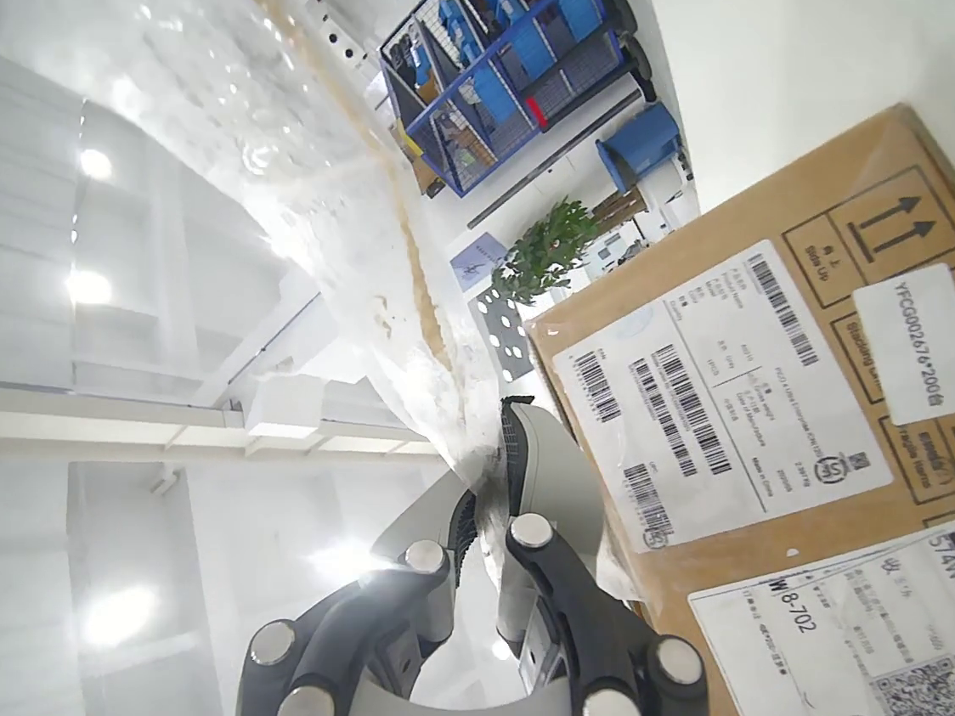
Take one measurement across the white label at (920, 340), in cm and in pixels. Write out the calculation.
Physical size ~ 5.0 cm
Endpoints: (899, 275), (944, 414)
Size in pixels = sqrt((944 - 899)**2 + (414 - 275)**2) = 146 px
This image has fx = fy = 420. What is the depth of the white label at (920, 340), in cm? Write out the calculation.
Depth = focal length * physical size / size in pixels = 420 * 5.0 / 146 = 14.4 cm
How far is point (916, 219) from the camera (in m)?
0.135
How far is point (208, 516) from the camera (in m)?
4.043
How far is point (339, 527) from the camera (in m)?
4.864
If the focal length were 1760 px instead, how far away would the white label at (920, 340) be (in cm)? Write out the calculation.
Depth = focal length * physical size / size in pixels = 1760 * 5.0 / 146 = 60.3 cm
